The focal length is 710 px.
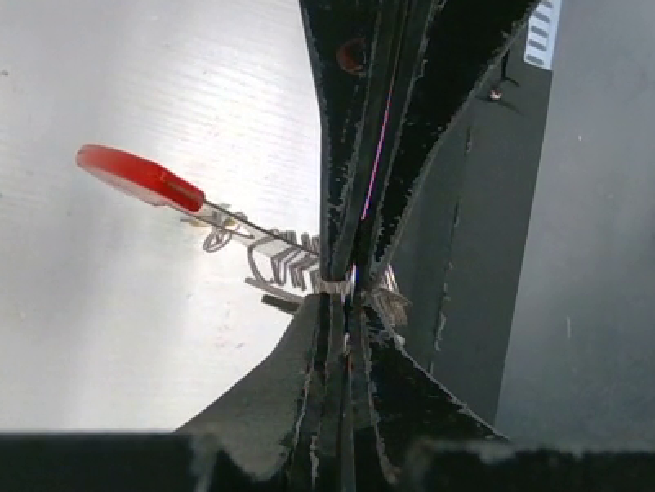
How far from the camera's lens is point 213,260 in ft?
1.295

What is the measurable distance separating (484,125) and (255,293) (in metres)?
0.196

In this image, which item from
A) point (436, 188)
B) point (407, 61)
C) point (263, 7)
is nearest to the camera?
point (407, 61)

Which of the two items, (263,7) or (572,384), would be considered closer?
(263,7)

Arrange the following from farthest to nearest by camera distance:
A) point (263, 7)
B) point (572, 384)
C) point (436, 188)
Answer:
point (572, 384)
point (436, 188)
point (263, 7)

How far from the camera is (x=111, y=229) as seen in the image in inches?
14.47

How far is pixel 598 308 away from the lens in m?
0.549

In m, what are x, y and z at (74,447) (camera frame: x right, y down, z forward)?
(-0.012, 0.010, 0.034)

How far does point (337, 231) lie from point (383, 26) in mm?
43

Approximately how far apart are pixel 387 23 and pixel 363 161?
0.083 ft

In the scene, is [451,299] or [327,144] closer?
[327,144]

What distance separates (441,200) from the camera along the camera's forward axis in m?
0.467

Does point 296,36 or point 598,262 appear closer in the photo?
point 296,36

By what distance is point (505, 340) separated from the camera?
0.503 m

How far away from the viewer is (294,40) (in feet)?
1.330

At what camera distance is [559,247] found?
524 millimetres

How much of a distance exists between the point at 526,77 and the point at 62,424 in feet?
1.206

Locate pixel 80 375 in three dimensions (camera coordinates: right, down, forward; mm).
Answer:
(-125, 65, 367)

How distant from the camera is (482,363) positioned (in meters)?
0.494

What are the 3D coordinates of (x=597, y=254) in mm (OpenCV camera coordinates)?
(210, 6, 544)

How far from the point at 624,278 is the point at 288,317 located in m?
0.299

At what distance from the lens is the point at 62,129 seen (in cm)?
35.2

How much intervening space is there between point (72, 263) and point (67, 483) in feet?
1.138
